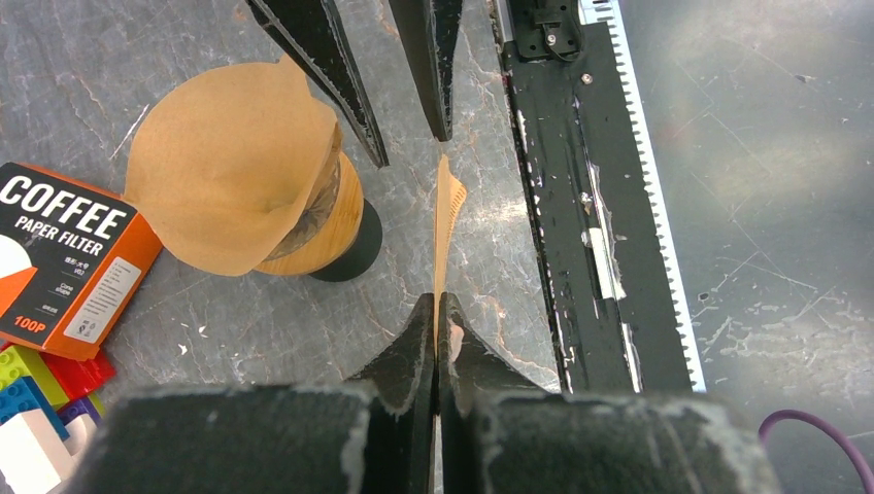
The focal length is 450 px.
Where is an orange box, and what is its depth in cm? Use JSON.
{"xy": [80, 244], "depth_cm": 37.2}
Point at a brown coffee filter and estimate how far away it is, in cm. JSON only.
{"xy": [235, 148], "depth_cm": 25.9}
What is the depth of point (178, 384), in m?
0.42
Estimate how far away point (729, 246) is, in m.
0.43
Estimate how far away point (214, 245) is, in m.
0.23
